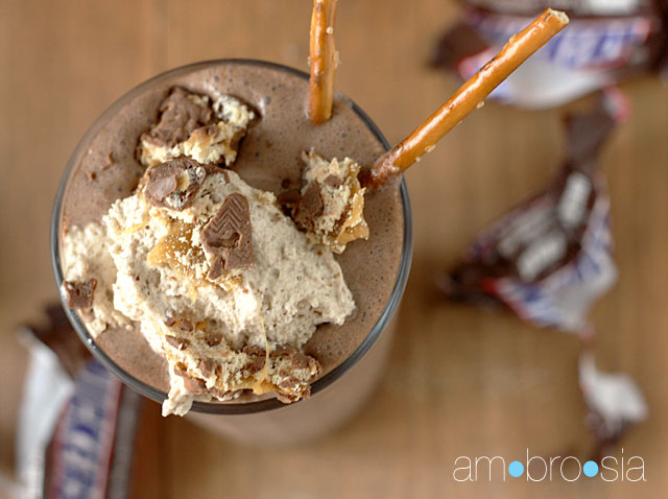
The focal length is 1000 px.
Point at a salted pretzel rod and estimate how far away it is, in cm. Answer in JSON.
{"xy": [466, 98], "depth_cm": 20.1}
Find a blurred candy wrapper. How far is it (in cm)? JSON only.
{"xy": [557, 261], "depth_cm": 30.3}
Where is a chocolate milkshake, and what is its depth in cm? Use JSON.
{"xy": [255, 176], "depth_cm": 22.6}
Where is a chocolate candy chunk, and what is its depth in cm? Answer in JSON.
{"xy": [229, 236], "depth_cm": 20.1}
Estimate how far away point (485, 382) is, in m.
0.315
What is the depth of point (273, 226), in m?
0.213
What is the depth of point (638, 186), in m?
0.320
